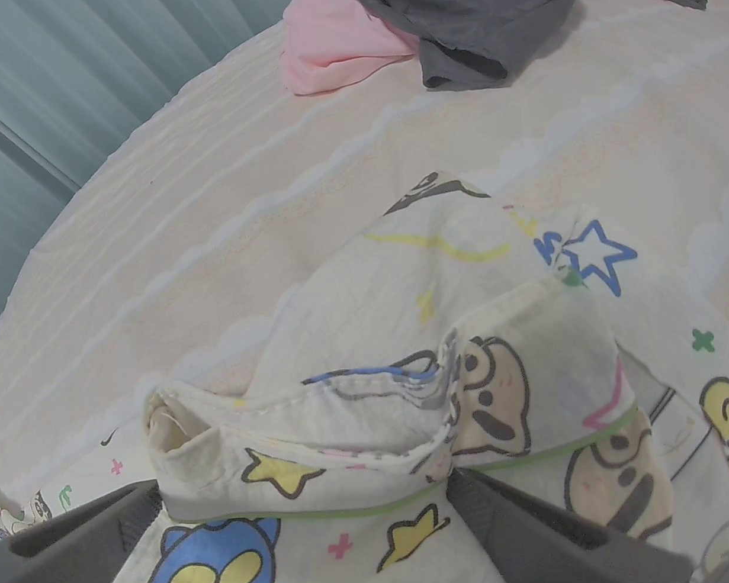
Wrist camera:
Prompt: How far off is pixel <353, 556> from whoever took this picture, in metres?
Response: 0.066 metres

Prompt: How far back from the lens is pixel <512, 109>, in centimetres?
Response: 14.0 centimetres

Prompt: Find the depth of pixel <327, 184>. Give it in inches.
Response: 6.1 inches

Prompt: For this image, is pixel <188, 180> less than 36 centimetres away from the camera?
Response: yep

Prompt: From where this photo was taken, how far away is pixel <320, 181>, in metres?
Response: 0.158 metres

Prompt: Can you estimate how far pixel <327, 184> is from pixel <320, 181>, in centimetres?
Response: 0.6 centimetres

